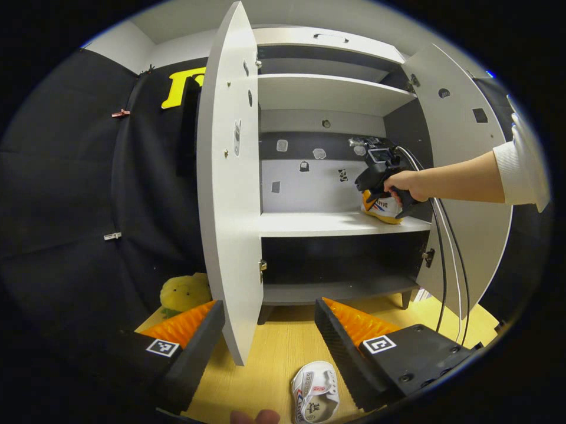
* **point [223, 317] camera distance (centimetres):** 13.6
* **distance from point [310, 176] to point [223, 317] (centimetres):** 58.8
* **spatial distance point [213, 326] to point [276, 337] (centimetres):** 41.1
